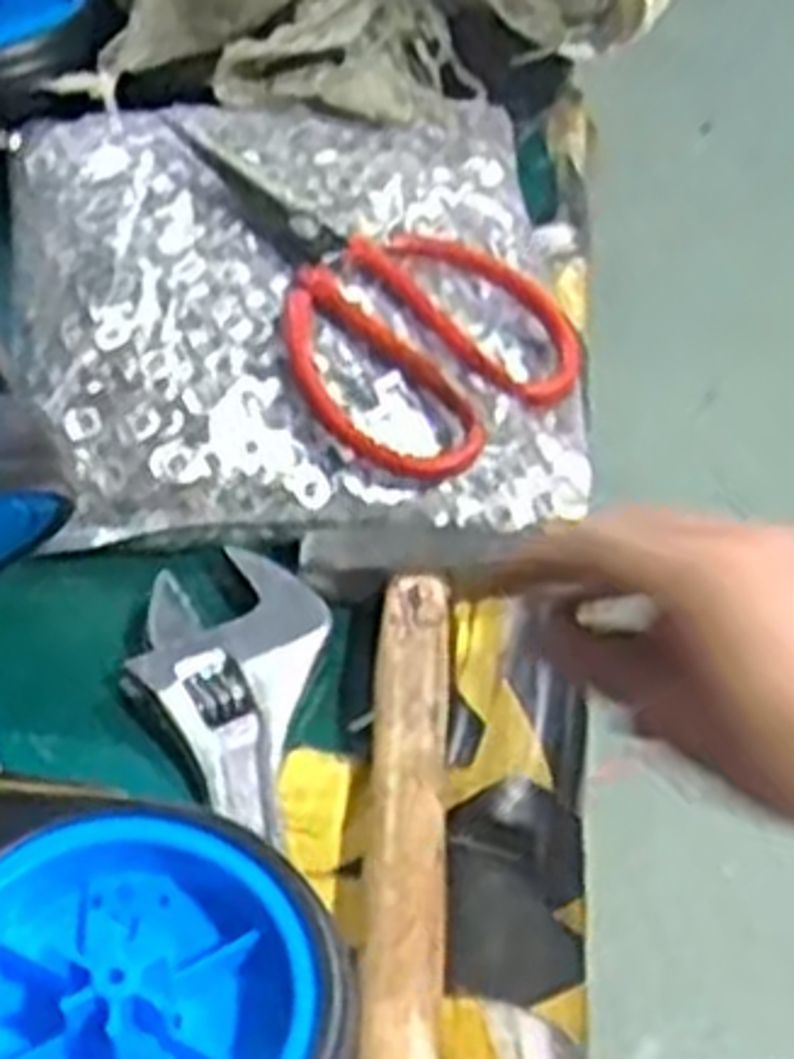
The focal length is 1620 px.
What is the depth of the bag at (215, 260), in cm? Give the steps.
Endpoints: (8, 312), (564, 312)
Real span ≈ 22.6 cm
Span in pixels = 564 - 8 = 556 px
Depth = focal length * real span / span in pixels = 1620 * 22.6 / 556 = 65.8 cm
